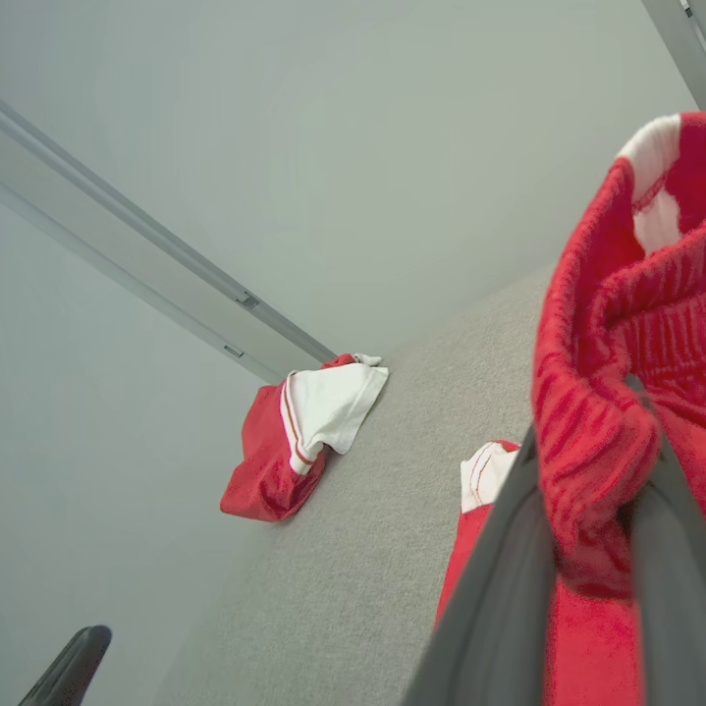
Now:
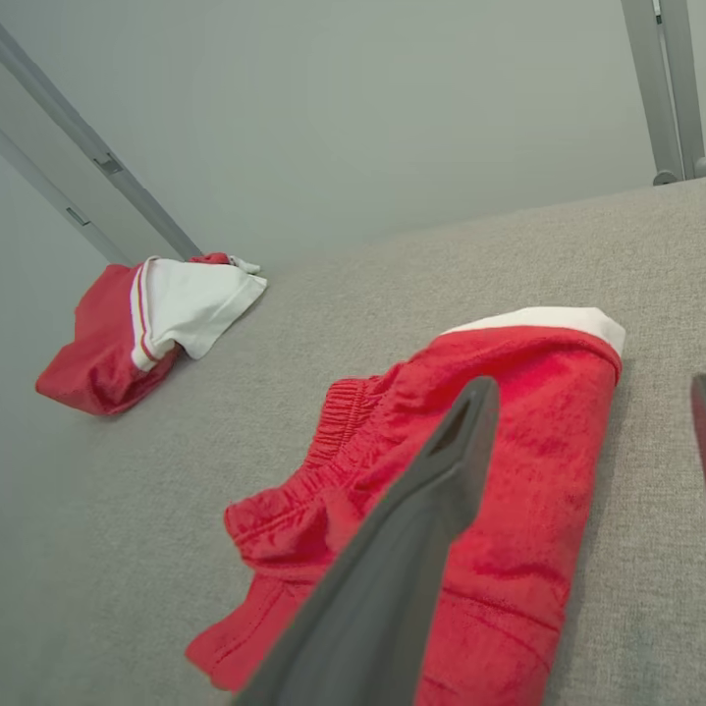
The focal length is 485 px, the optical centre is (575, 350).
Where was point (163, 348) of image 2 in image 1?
[314, 450]
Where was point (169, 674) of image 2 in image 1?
out of view
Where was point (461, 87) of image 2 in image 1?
[514, 142]
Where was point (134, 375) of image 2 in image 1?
[295, 480]
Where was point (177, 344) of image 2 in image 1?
[324, 444]
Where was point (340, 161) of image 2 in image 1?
[427, 243]
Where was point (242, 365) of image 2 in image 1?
[379, 452]
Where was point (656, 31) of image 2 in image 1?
[688, 23]
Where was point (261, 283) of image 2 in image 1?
[383, 372]
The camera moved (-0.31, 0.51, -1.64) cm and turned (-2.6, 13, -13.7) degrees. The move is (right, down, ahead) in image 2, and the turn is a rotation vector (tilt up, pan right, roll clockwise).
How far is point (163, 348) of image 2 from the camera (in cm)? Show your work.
Same point in image 1: (314, 450)
Lens distortion: too large to triangulate
Depth by eye ≈ 40.1 cm
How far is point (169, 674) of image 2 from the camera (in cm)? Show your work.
Same point in image 1: out of view, so can't triangulate
Depth by eye ≈ 22.1 cm
